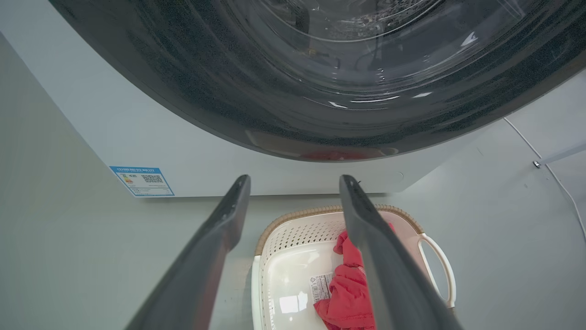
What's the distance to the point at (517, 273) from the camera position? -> Approx. 67.2 cm
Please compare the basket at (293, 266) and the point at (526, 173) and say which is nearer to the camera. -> The basket at (293, 266)
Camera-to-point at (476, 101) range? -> Approx. 25.4 cm
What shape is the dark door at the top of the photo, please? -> Round
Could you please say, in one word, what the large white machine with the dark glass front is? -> Washer
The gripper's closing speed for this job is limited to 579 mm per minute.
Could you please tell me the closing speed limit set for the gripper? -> 579 mm per minute
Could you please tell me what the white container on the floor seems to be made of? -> It seems to be made of plastic.
